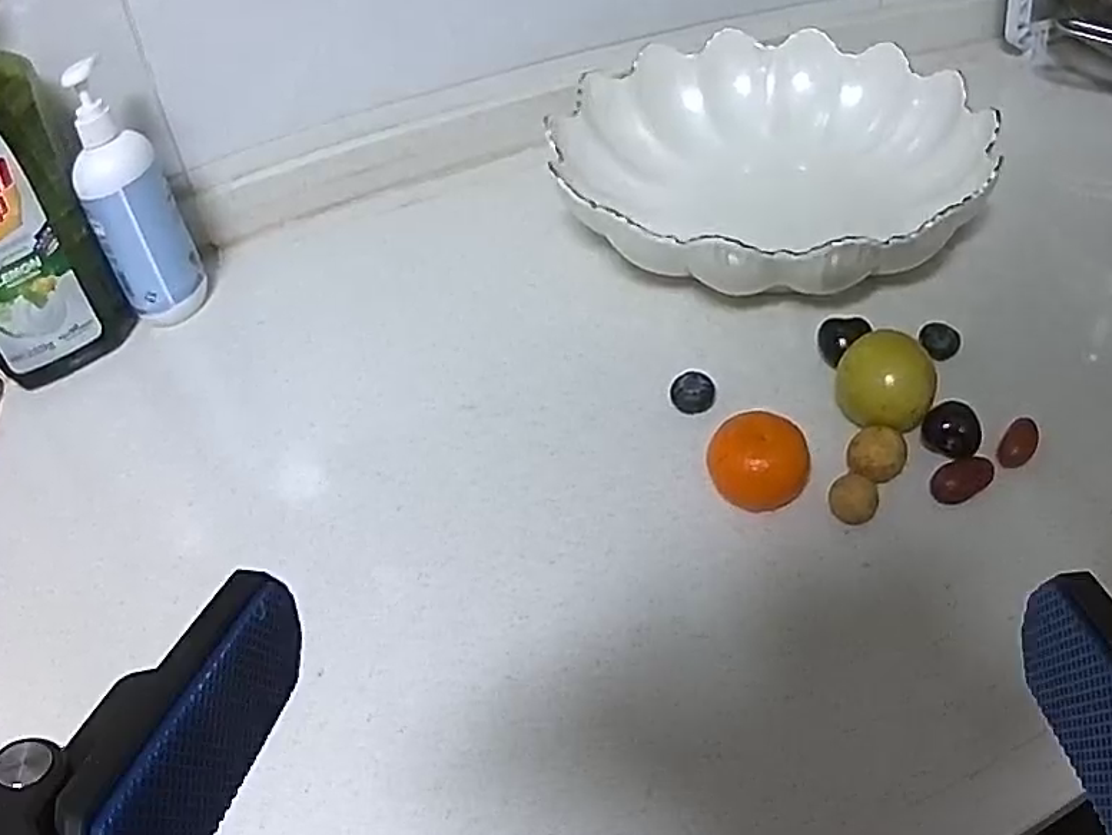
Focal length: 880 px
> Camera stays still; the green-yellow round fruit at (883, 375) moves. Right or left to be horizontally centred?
Left.
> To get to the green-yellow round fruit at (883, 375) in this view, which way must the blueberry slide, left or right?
Right.
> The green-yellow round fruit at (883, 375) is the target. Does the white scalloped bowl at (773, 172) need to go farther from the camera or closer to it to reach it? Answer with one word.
Closer.
